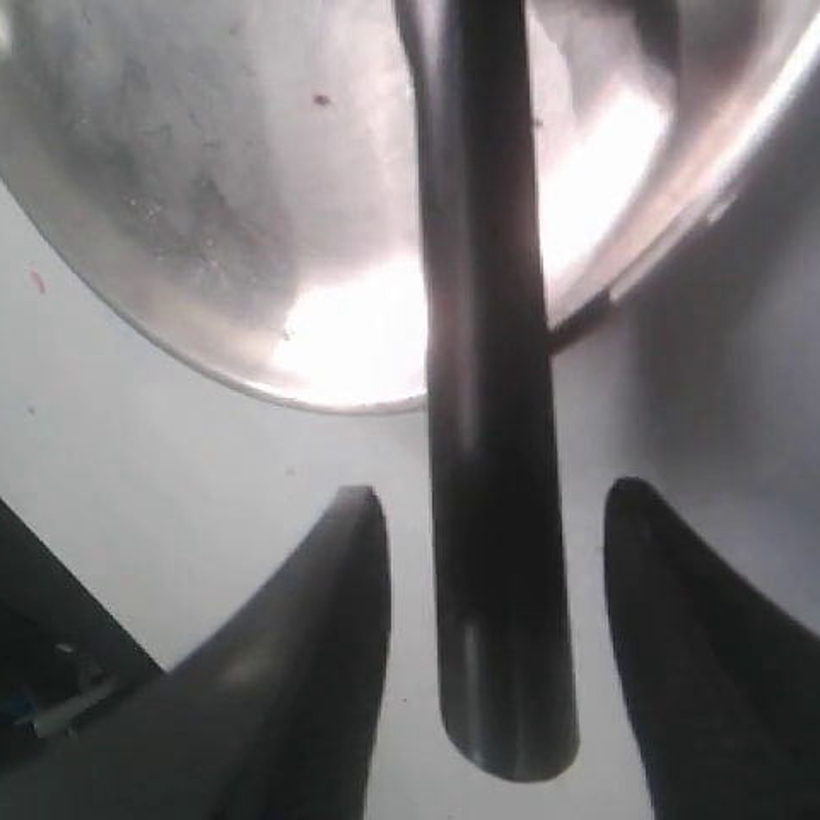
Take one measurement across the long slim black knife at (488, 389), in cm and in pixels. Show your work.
Real size: about 1.7 cm
Edges: (427, 393), (551, 385)
Apparent size = sqrt((551 - 427)^2 + (393 - 385)^2) = 124 px
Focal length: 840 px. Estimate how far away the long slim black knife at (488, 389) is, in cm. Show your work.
Distance from the camera = focal length * real size / apparent size = 840 * 1.7 / 124 = 11.5 cm
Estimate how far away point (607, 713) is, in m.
0.165
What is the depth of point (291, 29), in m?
0.159
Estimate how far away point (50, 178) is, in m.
0.217
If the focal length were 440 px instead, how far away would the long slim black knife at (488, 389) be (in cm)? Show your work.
Distance from the camera = focal length * real size / apparent size = 440 * 1.7 / 124 = 6.0 cm
